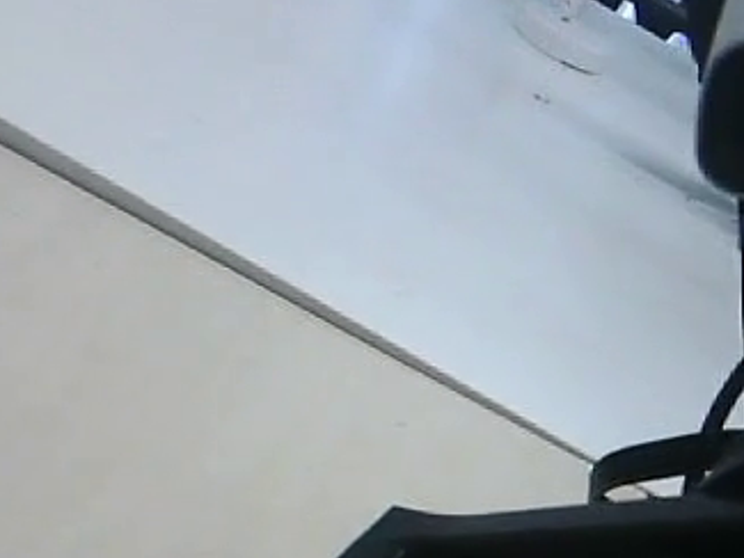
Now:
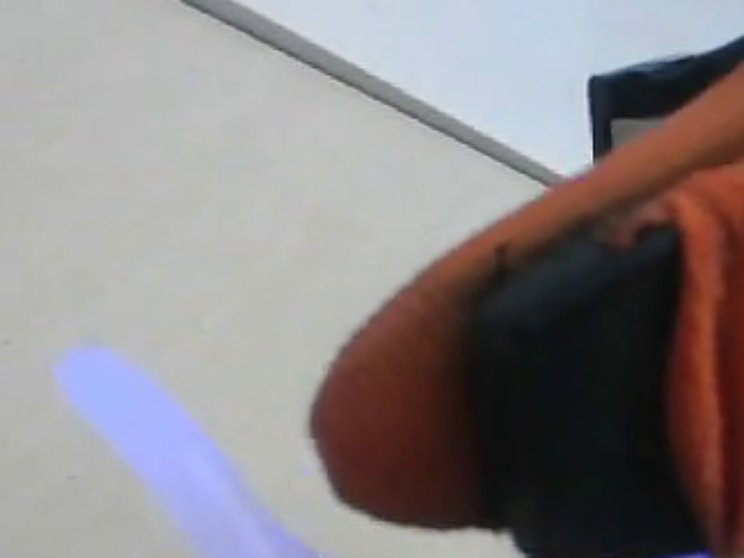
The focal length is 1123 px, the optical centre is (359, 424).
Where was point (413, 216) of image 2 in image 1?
[185, 346]
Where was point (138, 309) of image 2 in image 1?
out of view
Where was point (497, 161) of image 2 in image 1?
[272, 294]
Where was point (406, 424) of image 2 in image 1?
moved
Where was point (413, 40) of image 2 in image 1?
[195, 176]
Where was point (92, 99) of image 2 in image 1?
out of view
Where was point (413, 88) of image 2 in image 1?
[192, 222]
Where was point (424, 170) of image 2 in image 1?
[199, 301]
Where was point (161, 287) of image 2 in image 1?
out of view
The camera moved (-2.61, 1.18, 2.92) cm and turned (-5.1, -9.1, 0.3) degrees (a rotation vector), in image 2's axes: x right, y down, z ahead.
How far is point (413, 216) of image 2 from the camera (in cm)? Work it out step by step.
Same point in image 1: (185, 346)
Lens distortion: small
Corrected for the turn = (185, 346) rotated by (5.1, 9.1, -0.3) degrees = (363, 246)
Disparity in x = 363 - 413 = -50 px
Pixels from centre = 363 - 359 = 4 px
Depth = (focal length * move right - pixels from centre * move ahead) / disparity = (1123 * (-2.61) - 4 * 2.92) / (-50) = (-2931.03 - 11.68) / (-50) = -2942.71 / (-50) = 58.9 cm
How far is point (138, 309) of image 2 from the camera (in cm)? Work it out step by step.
Same point in image 1: out of view, so can't triangulate
Depth by eye ~ 47.5 cm
